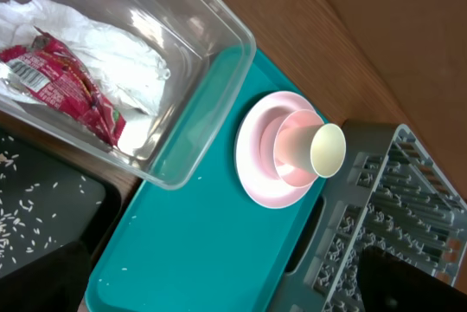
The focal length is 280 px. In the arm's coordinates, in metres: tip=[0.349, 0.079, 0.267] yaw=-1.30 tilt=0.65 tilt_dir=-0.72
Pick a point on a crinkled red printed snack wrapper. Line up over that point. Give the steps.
Crinkled red printed snack wrapper: at (49, 70)
Where the gripper would land: (98, 160)
Offset right in the image ≈ -0.045 m
Offset up in the image ≈ 0.089 m
Image right, in the arm's axes = (cos(yaw), sin(yaw)) = (cos(-1.30), sin(-1.30)) = (0.267, -0.964)
Image up, in the arm's axes = (-sin(yaw), cos(yaw)) = (0.964, 0.267)
Move = offset right × image right + offset up × image up = -0.045 × (0.267, -0.964) + 0.089 × (0.964, 0.267) = (0.074, 0.067) m
Target = tip + move = (0.349, 0.079) + (0.074, 0.067) = (0.423, 0.146) m
Length of the move = √(0.074² + 0.067²) = 0.100 m
Lined up to begin with (within 0.02 m)? 0.100 ≥ 0.02, so no
